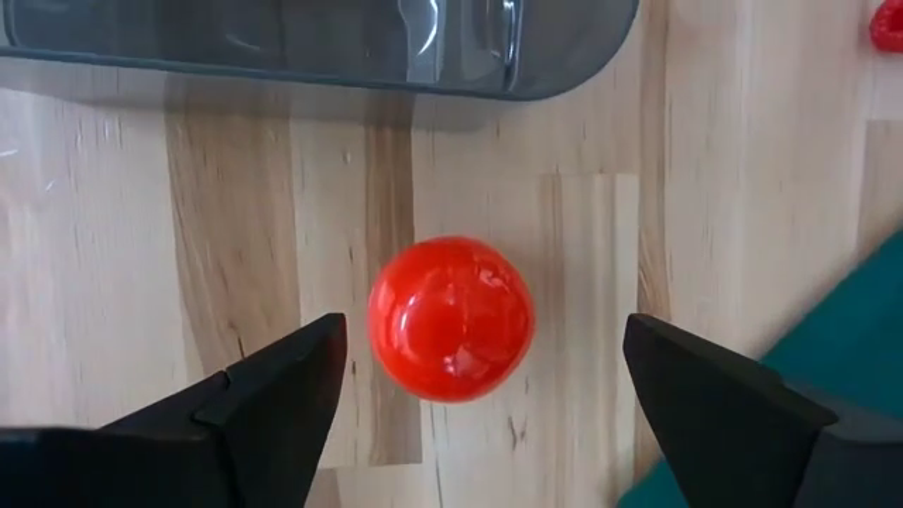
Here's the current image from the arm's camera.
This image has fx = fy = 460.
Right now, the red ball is 0.032 m from the gripper tips.
